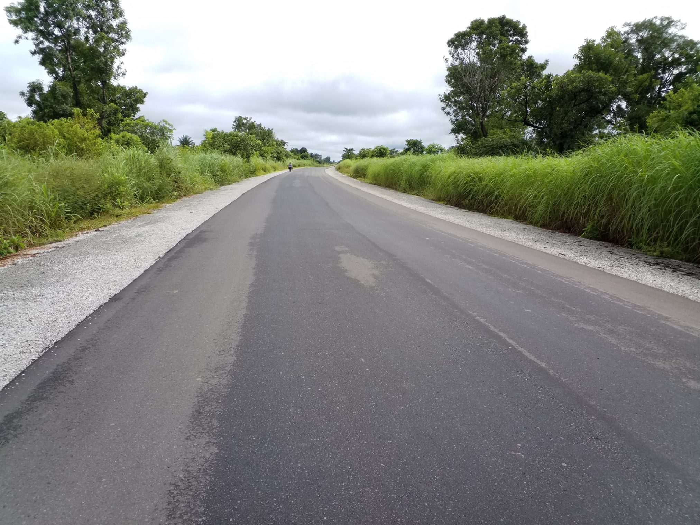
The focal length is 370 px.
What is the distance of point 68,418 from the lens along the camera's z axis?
6.70ft

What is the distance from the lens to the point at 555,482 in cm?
168

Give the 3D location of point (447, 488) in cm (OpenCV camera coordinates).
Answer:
(43, 100, 163)

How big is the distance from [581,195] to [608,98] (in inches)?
527

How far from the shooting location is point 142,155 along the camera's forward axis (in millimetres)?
12109

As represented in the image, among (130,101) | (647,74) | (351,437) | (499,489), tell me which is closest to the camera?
(499,489)

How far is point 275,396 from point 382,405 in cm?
65

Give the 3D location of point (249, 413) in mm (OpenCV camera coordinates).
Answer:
(-568, 855, 2090)

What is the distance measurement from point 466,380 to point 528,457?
0.67 metres

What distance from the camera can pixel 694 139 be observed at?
604 cm

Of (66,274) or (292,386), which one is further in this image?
(66,274)

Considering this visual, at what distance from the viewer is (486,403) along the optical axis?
2.21m

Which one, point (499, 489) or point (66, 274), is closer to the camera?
point (499, 489)

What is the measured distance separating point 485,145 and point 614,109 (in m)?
7.32

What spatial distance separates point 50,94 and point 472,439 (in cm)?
3037

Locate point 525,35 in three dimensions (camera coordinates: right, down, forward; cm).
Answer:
(1253, -1622, 2647)

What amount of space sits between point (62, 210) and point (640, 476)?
9.46m

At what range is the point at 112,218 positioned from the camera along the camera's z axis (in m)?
8.74

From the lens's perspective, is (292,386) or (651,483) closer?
(651,483)

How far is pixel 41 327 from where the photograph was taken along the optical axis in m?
3.11

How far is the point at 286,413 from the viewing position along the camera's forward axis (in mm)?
2090

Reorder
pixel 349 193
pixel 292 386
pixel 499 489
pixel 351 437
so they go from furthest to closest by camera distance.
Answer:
1. pixel 349 193
2. pixel 292 386
3. pixel 351 437
4. pixel 499 489

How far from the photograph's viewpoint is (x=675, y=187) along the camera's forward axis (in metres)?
5.79
